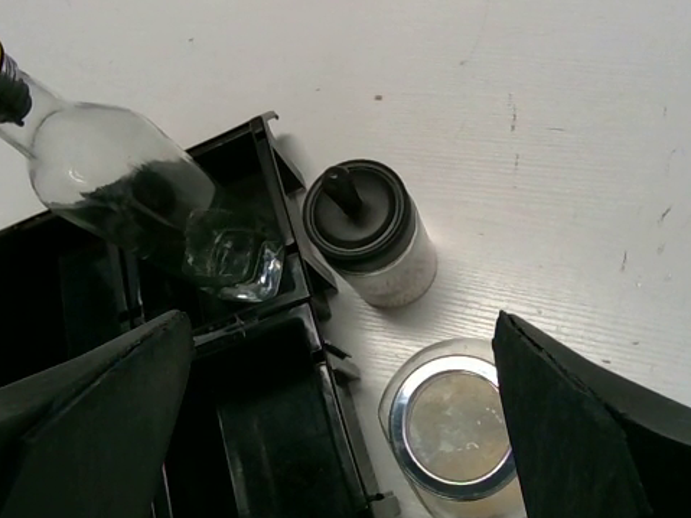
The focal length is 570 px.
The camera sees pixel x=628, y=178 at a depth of 0.39 m.
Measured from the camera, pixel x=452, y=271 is 0.40 m away.
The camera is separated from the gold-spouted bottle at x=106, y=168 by 0.27 m.
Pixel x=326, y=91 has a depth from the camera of 0.48 m.
